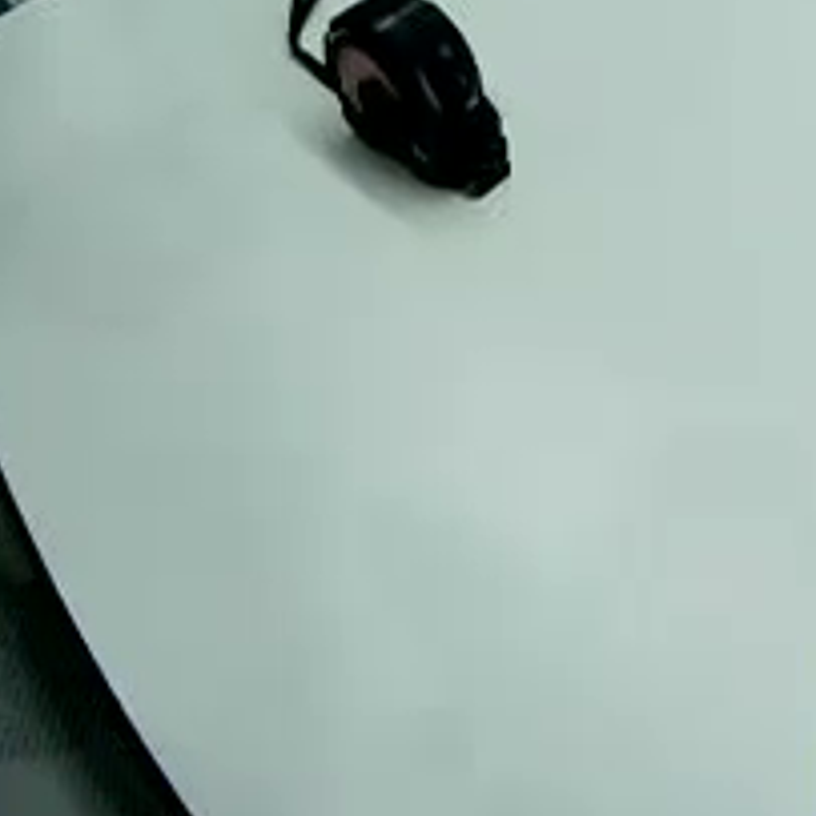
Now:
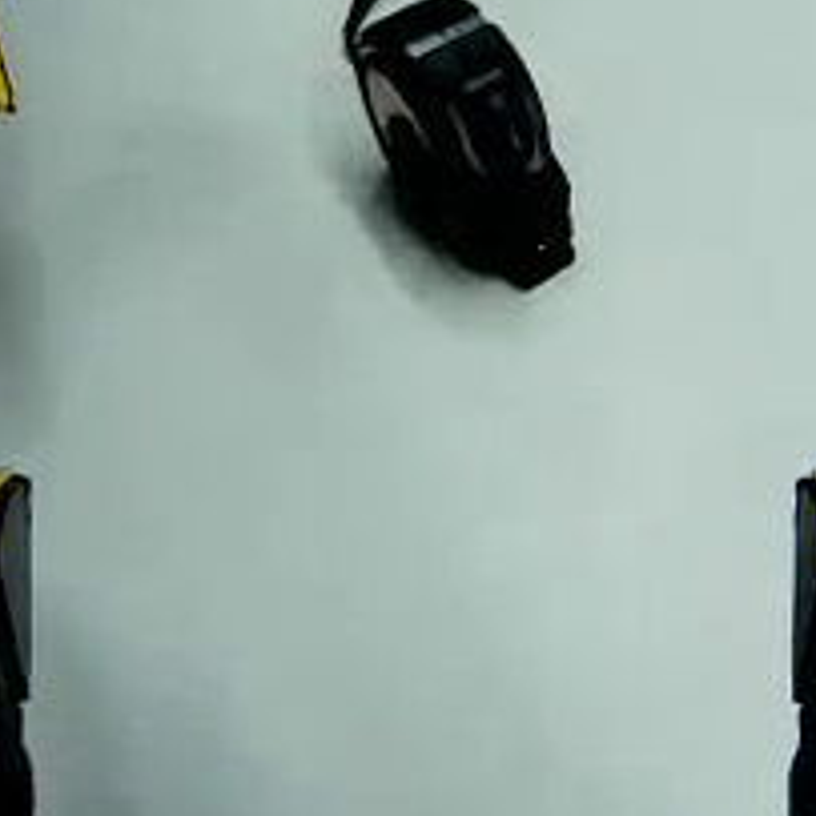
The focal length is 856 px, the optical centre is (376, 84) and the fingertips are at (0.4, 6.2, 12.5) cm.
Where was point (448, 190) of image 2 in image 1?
[414, 126]
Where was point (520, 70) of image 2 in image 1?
[455, 32]
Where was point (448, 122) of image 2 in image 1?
[413, 75]
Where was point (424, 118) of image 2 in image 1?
[393, 75]
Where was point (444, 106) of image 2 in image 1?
[409, 64]
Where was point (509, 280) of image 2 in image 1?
[463, 192]
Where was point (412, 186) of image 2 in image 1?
[381, 128]
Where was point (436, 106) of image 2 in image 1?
[403, 65]
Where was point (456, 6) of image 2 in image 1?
out of view
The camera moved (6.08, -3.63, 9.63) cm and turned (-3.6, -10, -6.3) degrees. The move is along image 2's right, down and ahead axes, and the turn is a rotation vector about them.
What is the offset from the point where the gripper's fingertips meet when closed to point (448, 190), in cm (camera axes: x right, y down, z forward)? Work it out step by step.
In image 1: (414, 126)
Lens distortion: small
Corrected for the turn = (414, 126) rotated by (3.6, 10, 6.3) degrees = (564, 85)
Parallax in x = 564 - 448 = 116 px
Pixels from centre = 564 - 376 = 188 px
Depth = (focal length × move right - pixels from centre × move ahead) / parallax = (856 × 6.08 - 188 × 9.63) / 116 = (5204.48 - 1810.44) / 116 = 3394.04 / 116 = 29.3 cm
Right of the camera = (x - centre x) × depth / focal length = (448 - 376) × 29.3 / 856 = 2.5 cm
Down from the camera = (y - centre y) × depth / focal length = (190 - 84) × 29.3 / 856 = 3.6 cm
Offset = (right, down, depth) - fingertips = (2.5, 3.6, 29.3) - (0.4, 6.2, 12.5) = (2.1, -2.6, 16.8) cm
Between the fingers? no
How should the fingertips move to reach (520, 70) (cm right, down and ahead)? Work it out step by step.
In image 1: (455, 32)
Lens distortion: small
Corrected for the turn = (455, 32) rotated by (3.6, 10, 6.3) degrees = (619, -7)
Parallax in x = 619 - 520 = 99 px
Pixels from centre = 619 - 376 = 243 px
Depth = (focal length × move right - pixels from centre × move ahead) / parallax = (856 × 6.08 - 243 × 9.63) / 99 = (5204.48 - 2340.09) / 99 = 2864.39 / 99 = 28.9 cm
Right of the camera = (x - centre x) × depth / focal length = (520 - 376) × 28.9 / 856 = 4.9 cm
Down from the camera = (y - centre y) × depth / focal length = (70 - 84) × 28.9 / 856 = -0.5 cm
Offset = (right, down, depth) - fingertips = (4.9, -0.5, 28.9) - (0.4, 6.2, 12.5) = (4.5, -6.7, 16.4) cm
Between the fingers? no
